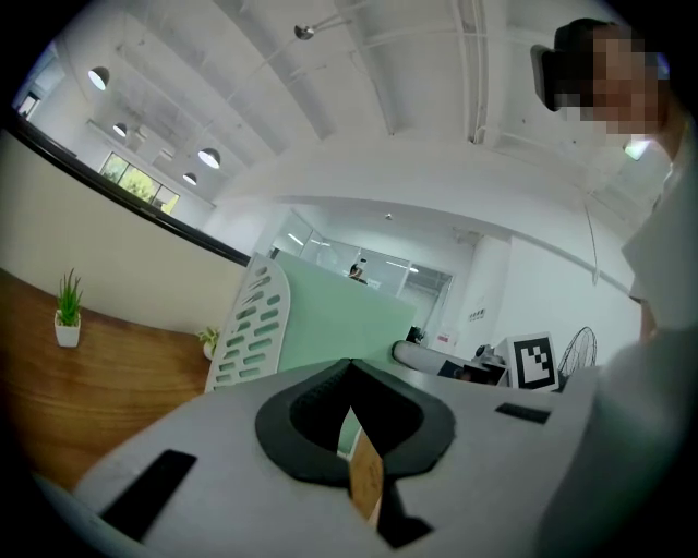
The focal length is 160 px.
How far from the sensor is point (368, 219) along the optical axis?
3.887 meters

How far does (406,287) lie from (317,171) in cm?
285.0

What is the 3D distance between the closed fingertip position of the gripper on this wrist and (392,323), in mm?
98

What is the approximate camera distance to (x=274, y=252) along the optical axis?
7.186 feet

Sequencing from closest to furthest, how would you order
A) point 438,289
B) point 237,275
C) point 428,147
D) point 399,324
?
point 399,324
point 237,275
point 428,147
point 438,289

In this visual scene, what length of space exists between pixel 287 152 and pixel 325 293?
4.328m

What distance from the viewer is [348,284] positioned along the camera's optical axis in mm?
213

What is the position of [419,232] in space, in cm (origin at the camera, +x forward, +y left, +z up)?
(333.9, -149.9, 97.7)

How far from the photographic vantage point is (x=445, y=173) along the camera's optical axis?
147.6 centimetres

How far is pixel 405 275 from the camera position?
10.929 ft

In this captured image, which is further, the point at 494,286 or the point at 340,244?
the point at 340,244

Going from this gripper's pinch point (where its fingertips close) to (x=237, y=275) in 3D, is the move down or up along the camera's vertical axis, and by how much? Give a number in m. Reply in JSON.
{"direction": "up", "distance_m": 0.062}

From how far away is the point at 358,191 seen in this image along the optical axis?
1.846 metres

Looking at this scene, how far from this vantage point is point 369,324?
0.198 metres

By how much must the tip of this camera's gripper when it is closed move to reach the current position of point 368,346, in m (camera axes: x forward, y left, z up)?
(0.082, -0.014, -0.030)

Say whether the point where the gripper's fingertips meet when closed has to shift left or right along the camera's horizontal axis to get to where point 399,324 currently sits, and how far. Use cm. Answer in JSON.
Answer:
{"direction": "right", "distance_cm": 5.4}

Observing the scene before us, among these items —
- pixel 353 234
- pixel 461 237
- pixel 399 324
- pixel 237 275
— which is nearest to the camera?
pixel 399 324

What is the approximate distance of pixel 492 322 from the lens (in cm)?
109.5

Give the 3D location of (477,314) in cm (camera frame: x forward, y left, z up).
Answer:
(153.0, -140.1, -40.6)

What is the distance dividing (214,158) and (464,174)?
3.892 meters

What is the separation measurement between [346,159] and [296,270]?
2615mm

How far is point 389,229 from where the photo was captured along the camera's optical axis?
11.823 ft

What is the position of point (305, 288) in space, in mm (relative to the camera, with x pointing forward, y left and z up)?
(217, 59, -14)

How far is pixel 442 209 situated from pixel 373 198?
741 mm

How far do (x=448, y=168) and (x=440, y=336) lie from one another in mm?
2101

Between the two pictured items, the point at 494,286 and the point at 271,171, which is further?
the point at 271,171

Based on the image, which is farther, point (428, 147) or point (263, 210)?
point (263, 210)
